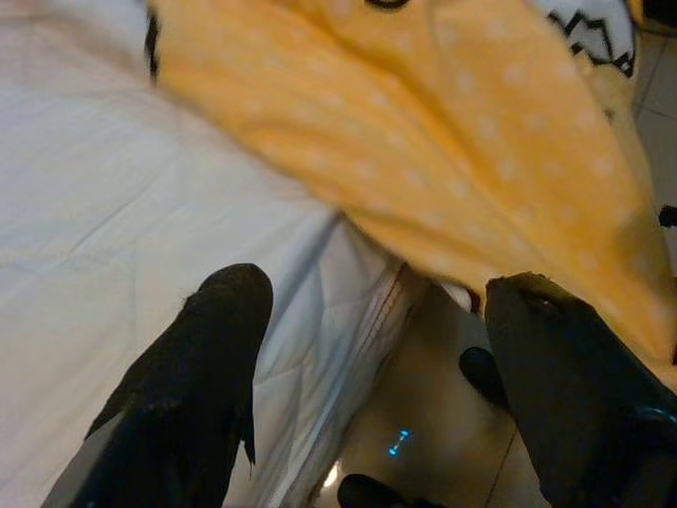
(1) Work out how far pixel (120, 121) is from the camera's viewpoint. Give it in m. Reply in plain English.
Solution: Pixel (120, 121) is at a depth of 0.262 meters.
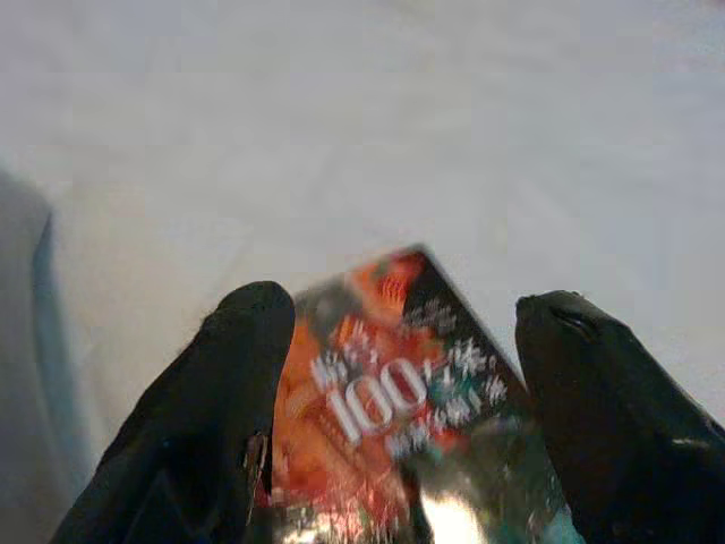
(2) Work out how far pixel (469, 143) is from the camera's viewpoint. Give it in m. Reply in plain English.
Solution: Pixel (469, 143) is at a depth of 0.363 meters.
